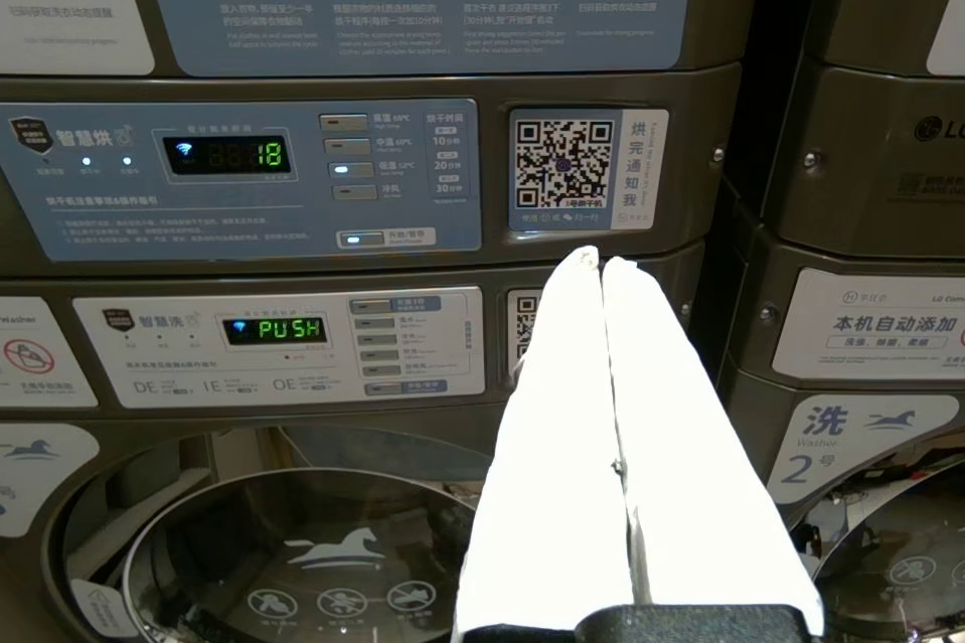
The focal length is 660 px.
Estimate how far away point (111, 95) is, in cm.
36.0
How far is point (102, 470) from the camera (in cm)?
54.8
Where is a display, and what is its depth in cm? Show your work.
Pixel: (228, 154)
Edge pixels: (167, 156), (288, 154)
Size in pixels = sqrt((288 - 167)^2 + (156 - 154)^2) = 121 px
Real size ≈ 6.9 cm
Depth = focal length * real size / size in pixels = 660 * 6.9 / 121 = 37.6 cm
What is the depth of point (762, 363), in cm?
55.6
